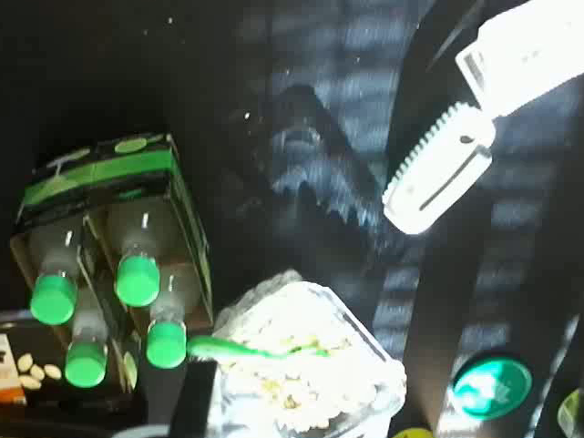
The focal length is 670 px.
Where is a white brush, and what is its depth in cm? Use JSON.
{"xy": [448, 160], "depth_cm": 51.4}
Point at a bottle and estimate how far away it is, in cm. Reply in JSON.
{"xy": [140, 219], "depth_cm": 44.5}
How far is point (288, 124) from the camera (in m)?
0.532
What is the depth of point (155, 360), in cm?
43.1
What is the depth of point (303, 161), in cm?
55.3
